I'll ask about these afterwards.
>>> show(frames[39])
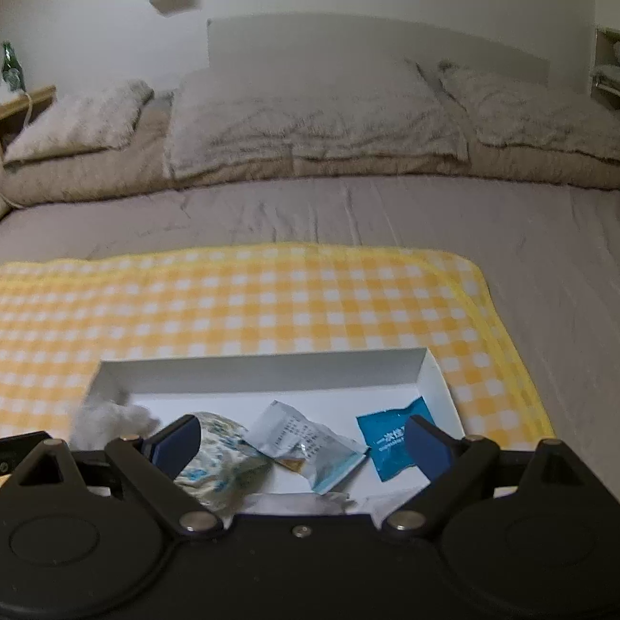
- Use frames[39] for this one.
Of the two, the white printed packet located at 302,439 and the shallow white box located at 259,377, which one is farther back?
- The shallow white box.
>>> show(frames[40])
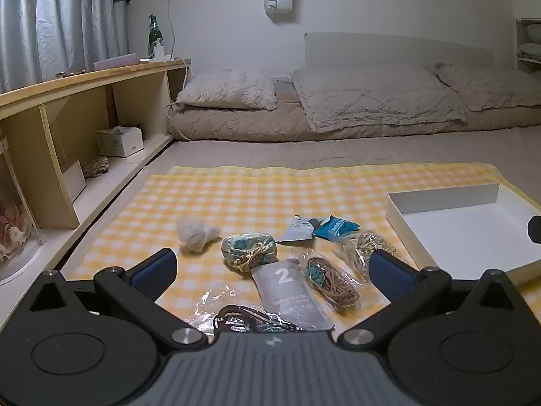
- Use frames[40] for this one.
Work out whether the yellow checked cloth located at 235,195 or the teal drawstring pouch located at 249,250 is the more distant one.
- The yellow checked cloth.
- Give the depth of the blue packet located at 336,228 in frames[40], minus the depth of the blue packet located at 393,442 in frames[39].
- 246 mm.
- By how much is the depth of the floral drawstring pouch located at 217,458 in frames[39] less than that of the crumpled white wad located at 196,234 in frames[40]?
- 220 mm.
